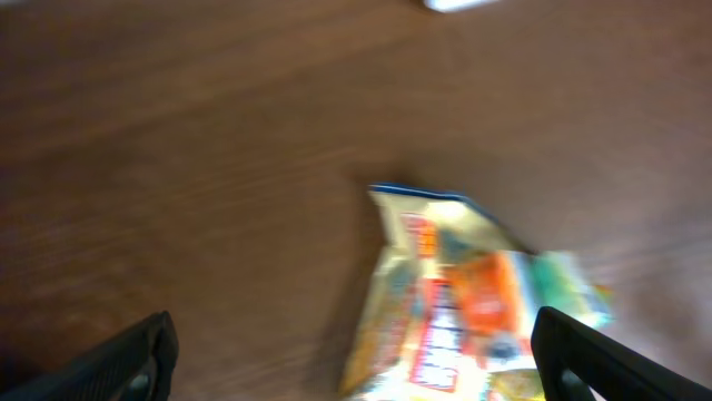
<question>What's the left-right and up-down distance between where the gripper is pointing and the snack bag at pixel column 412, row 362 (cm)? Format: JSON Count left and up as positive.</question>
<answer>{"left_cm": -4.2, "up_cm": -15.8}</answer>
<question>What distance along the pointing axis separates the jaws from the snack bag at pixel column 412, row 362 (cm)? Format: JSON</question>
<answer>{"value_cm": 12.2}</answer>
